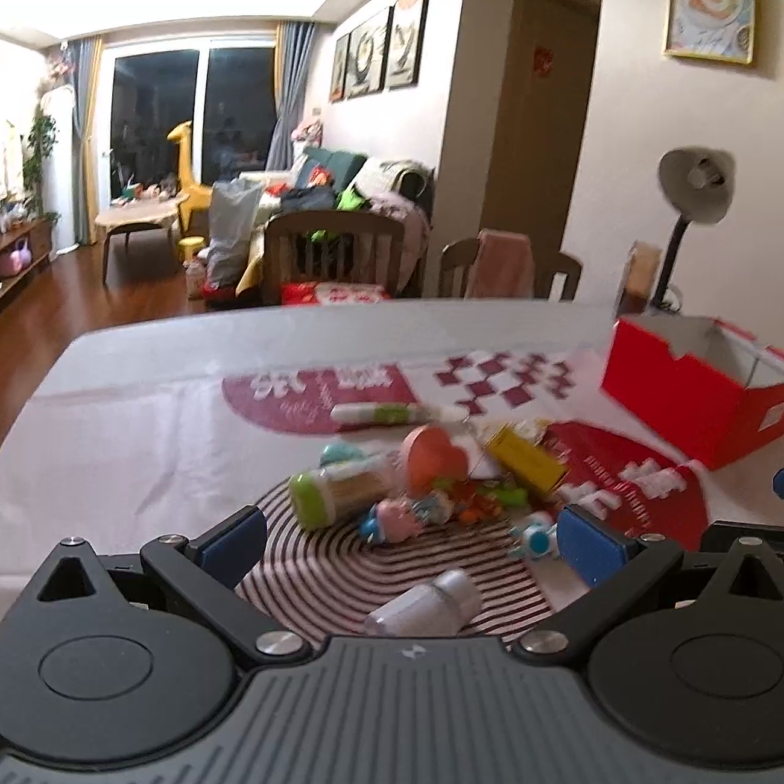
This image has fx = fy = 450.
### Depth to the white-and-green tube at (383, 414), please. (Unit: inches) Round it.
18 inches from the camera.

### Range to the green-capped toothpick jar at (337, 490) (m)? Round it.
0.32 meters, roughly.

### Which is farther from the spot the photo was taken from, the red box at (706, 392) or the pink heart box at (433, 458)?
the red box

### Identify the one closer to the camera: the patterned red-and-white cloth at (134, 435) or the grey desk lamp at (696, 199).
That's the patterned red-and-white cloth.

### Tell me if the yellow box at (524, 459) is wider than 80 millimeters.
No.

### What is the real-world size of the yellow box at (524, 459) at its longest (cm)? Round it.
around 7 centimeters

